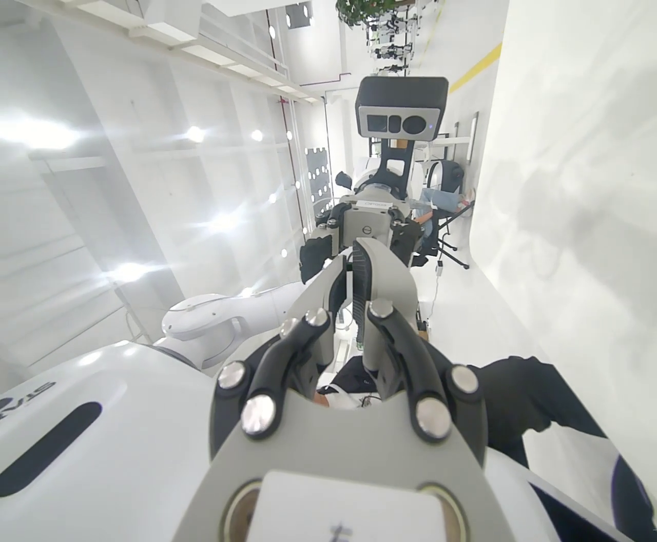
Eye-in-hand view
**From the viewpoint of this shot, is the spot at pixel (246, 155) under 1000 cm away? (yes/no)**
Yes

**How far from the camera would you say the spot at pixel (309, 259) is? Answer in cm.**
18.0

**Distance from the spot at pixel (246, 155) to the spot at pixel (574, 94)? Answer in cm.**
565.7

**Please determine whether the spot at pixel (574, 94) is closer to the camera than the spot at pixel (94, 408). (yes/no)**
Yes

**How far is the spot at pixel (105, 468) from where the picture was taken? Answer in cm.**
21.5

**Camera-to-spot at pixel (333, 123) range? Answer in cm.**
609.0

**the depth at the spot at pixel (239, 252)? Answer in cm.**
474.3

